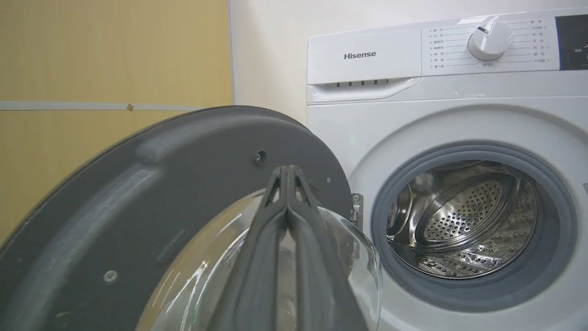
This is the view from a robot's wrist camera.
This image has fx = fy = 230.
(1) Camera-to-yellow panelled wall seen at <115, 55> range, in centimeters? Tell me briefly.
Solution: 58.0 centimetres or so.
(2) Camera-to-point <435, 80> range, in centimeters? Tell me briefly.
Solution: 36.3 centimetres or so.
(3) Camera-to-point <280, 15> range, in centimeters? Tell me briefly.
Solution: 87.8 centimetres or so.
